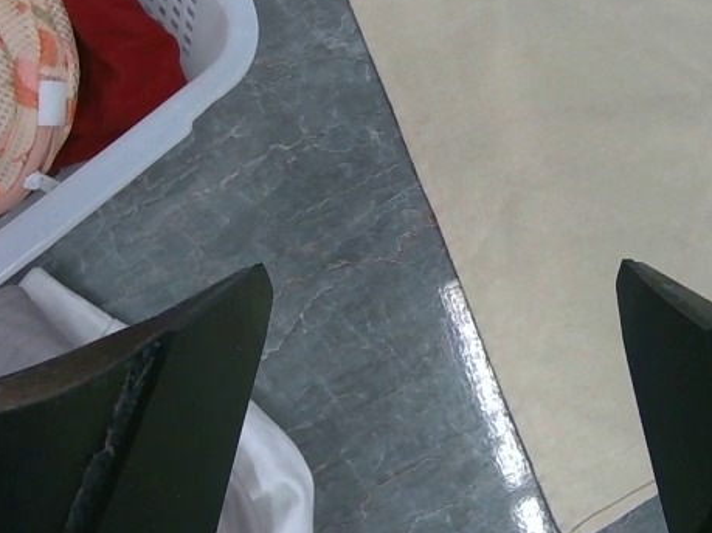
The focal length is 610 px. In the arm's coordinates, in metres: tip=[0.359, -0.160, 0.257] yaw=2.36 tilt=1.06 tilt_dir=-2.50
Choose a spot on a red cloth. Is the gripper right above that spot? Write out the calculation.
Red cloth: pixel (127, 56)
Spot straight below the gripper: (349, 292)
Offset right in the picture ~ -0.122 m
Offset up in the picture ~ 0.120 m
Picture right, in the arm's axes = (cos(yaw), sin(yaw)) = (cos(2.36), sin(2.36)) = (-0.710, 0.704)
Picture up, in the arm's axes = (-sin(yaw), cos(yaw)) = (-0.704, -0.710)
Move = offset right * picture right + offset up * picture up = -0.122 * (-0.710, 0.704) + 0.120 * (-0.704, -0.710) = (0.002, -0.171) m
Goal = tip + move = (0.359, -0.160) + (0.002, -0.171) = (0.361, -0.331) m
Distance to move = sqrt(0.002**2 + (-0.171)**2) = 0.171 m
Lined up (within 0.02 m)? 0.171 >= 0.02, so no
